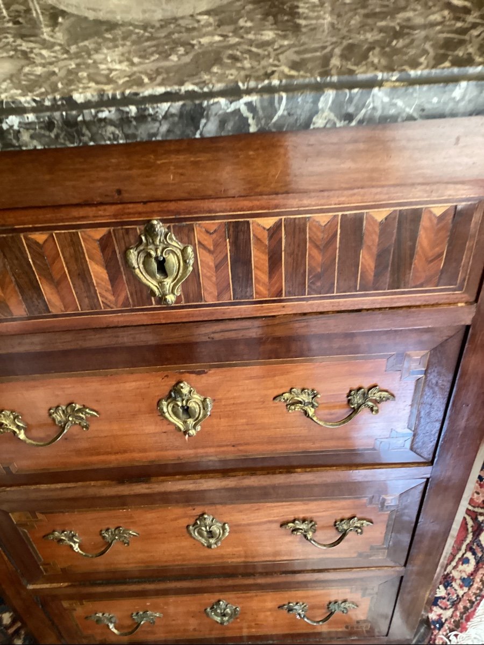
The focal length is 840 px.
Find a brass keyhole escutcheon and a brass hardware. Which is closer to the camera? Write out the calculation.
Brass keyhole escutcheon: at (161, 261), depth ≈ 76.8 cm
Brass hardware: at (353, 402), depth ≈ 88.7 cm
Comparison: 76.8 < 88.7
Closer: brass keyhole escutcheon
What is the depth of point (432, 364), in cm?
86.2
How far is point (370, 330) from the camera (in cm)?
82.9
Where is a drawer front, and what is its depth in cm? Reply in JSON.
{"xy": [226, 530], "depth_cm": 100.8}
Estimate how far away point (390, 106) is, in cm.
67.0
